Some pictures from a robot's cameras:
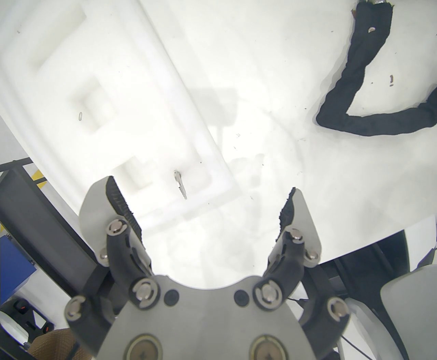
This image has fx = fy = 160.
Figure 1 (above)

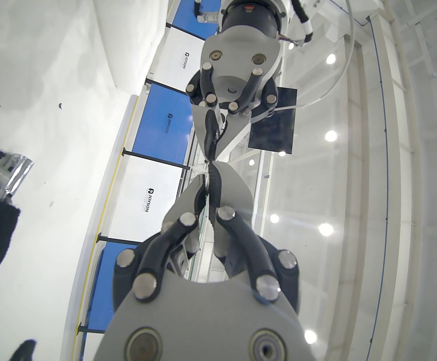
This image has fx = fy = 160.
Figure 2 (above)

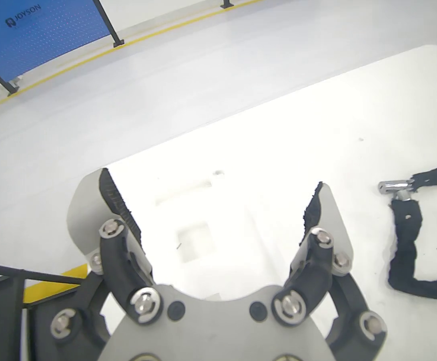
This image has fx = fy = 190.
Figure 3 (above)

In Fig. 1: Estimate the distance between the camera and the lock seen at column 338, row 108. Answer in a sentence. The estimated depth of the lock seen at column 338, row 108 from the camera is 0.160 meters.
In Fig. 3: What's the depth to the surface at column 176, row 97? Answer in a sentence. Relative to the camera, the surface at column 176, row 97 sits at a depth of 1.565 meters.
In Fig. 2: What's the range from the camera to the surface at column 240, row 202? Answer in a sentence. By my estimate, the surface at column 240, row 202 is 0.095 meters from the camera.
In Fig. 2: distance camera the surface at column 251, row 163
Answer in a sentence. The depth at the surface at column 251, row 163 is 5.190 meters.
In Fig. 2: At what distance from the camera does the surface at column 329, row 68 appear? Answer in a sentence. The camera is separated from the surface at column 329, row 68 by 3.706 meters.
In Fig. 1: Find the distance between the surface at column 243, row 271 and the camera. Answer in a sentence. Measured from the camera, the surface at column 243, row 271 is 0.278 meters away.
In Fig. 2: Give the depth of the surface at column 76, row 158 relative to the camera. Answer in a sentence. From where the picture was taken, the surface at column 76, row 158 is about 0.265 meters away.
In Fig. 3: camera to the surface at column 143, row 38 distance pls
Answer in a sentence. The depth of the surface at column 143, row 38 is 2.218 meters.
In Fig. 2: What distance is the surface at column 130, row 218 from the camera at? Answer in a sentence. From the lens, the surface at column 130, row 218 is about 2.735 meters away.
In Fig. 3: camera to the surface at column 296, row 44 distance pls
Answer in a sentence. The picture puts the surface at column 296, row 44 at a depth of 1.676 meters.
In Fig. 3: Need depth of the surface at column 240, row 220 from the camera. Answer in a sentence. Looking through the camera, the surface at column 240, row 220 is about 0.261 meters away.
